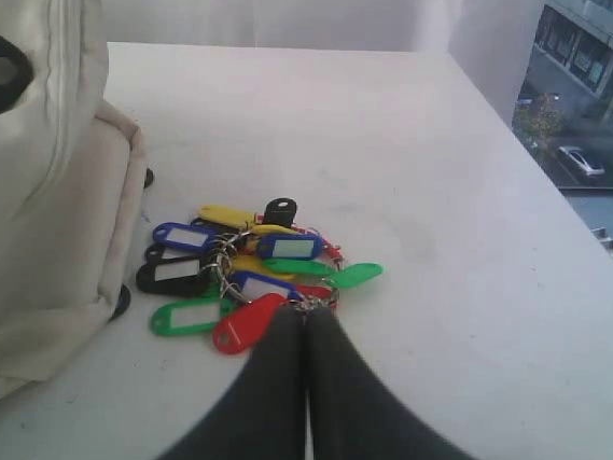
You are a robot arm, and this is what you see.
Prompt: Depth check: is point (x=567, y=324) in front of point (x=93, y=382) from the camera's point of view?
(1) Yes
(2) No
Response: 2

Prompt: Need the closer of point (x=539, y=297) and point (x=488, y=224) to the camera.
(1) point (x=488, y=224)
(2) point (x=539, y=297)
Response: 2

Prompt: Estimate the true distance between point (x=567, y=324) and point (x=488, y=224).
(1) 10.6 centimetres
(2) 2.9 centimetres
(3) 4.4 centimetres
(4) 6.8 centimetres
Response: 1

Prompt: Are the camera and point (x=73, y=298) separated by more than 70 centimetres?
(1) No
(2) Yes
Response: 1

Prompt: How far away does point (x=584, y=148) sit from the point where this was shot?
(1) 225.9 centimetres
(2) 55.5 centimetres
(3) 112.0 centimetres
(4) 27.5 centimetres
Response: 1

